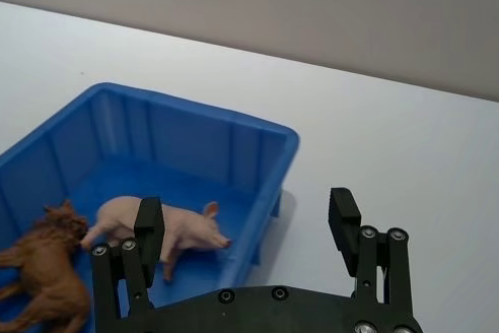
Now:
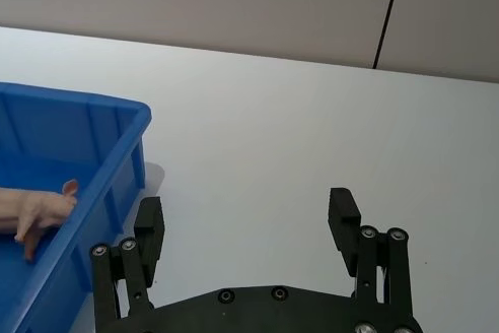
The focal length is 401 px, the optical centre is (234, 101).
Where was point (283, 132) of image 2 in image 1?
[424, 171]
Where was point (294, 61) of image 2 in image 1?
[428, 89]
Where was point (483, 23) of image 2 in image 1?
out of view
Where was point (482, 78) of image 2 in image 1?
out of view
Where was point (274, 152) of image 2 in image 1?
[416, 193]
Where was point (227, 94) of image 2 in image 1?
[357, 121]
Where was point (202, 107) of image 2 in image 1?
[331, 132]
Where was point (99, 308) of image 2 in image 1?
on the gripper
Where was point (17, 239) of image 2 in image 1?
[161, 258]
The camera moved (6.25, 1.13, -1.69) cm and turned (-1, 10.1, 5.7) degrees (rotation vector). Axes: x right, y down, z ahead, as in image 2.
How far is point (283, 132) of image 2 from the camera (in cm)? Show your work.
Match in image 1: (424, 171)
Lens distortion: small
With the camera's turn undone = (424, 171) rotated by (1, -10.1, -5.7) degrees = (348, 145)
Shift in x = 348 - 283 = 65 px
Pixels from centre = 348 - 234 = 114 px
Depth = (focal length * move right - pixels from centre * move ahead) / shift = (401 * 6.25 - 114 * (-1.69)) / 65 = (2506.25 - (-192.66)) / 65 = 2698.91 / 65 = 41.5 cm
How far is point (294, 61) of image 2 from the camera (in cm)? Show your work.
Match in image 1: (428, 89)
Lens distortion: small
With the camera's turn undone = (428, 89) rotated by (1, -10.1, -5.7) degrees = (345, 68)
Shift in x = 345 - 294 = 51 px
Pixels from centre = 345 - 234 = 111 px
Depth = (focal length * move right - pixels from centre * move ahead) / shift = (401 * 6.25 - 111 * (-1.69)) / 51 = (2506.25 - (-187.59)) / 51 = 2693.84 / 51 = 52.8 cm
